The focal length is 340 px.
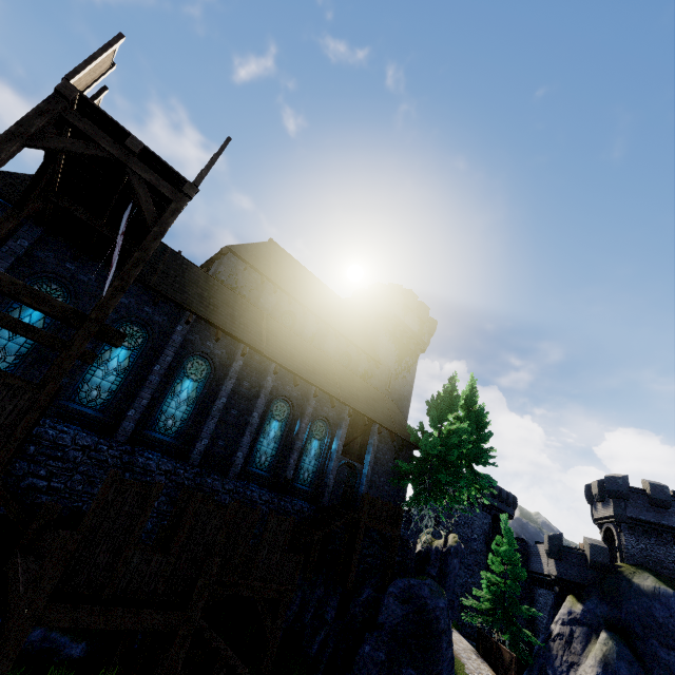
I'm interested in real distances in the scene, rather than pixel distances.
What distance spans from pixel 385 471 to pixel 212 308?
1571cm

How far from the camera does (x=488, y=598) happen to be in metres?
27.6

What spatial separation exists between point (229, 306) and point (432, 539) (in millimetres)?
21098

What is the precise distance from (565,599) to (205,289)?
37610 millimetres

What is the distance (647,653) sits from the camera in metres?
22.2

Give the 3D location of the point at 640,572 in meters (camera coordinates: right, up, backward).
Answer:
(23.54, -18.22, -26.20)

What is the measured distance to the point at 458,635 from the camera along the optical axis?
1109 inches

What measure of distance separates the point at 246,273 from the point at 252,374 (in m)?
7.50

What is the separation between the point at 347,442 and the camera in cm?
2111

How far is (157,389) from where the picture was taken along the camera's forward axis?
14.2 m

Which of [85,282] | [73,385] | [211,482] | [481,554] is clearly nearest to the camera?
[73,385]

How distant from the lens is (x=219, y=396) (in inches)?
611

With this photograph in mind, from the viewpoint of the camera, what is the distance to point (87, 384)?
12.6 meters

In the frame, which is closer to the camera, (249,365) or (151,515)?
(151,515)

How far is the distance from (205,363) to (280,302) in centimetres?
843

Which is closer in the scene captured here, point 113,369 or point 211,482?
point 113,369

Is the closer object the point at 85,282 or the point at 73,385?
the point at 73,385

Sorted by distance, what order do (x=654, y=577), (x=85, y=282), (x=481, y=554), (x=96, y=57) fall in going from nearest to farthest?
(x=96, y=57)
(x=85, y=282)
(x=654, y=577)
(x=481, y=554)

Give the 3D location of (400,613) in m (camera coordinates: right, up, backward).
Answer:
(3.01, -13.22, -16.17)

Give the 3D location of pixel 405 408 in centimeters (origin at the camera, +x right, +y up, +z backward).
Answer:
(625, -655, -3103)

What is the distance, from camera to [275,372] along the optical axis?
57.7 ft

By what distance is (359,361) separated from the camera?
2764cm

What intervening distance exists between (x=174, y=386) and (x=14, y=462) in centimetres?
544
